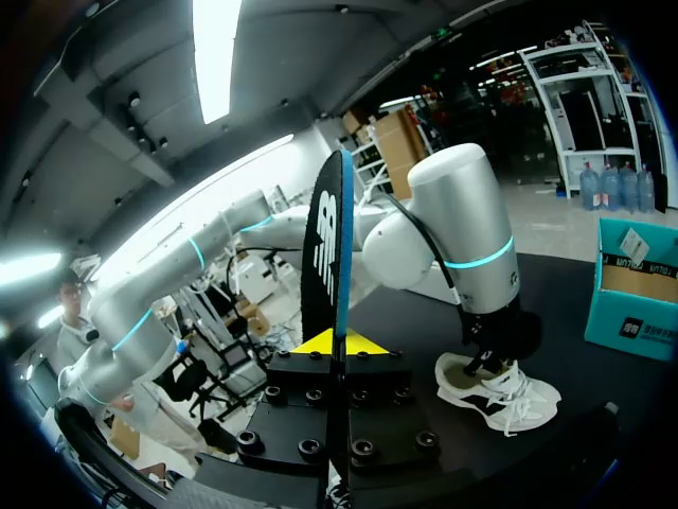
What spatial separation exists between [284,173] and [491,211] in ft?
15.906

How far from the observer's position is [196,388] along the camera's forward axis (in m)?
1.523

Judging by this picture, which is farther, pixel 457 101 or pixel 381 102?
pixel 381 102

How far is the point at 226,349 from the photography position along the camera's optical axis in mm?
1673

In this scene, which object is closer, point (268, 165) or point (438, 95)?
point (438, 95)

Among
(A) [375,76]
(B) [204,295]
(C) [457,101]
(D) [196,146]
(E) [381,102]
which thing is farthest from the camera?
(E) [381,102]

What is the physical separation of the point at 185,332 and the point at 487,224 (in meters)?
2.283

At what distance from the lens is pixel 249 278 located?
11.650 feet

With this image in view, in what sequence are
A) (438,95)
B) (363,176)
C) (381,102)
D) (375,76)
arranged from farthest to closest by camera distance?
(363,176)
(381,102)
(375,76)
(438,95)

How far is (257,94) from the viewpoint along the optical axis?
3.202 meters

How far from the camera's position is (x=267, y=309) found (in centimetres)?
336.1

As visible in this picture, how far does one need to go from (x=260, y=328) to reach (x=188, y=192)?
3231 mm

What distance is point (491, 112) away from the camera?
8.342ft

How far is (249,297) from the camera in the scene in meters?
3.529

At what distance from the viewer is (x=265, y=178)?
4.410 metres

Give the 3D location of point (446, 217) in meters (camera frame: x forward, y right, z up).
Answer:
(0.202, 0.105, 0.031)

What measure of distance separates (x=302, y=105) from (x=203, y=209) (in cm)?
324.0

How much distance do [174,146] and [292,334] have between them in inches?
150.15

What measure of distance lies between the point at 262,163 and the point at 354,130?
2166 millimetres

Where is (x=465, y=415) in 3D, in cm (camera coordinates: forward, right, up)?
(30.7, 25.5, -33.6)

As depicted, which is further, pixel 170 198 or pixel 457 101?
pixel 170 198

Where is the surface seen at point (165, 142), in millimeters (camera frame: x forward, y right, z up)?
(2576, -2888, 1770)

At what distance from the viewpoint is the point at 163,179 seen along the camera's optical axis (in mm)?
3181
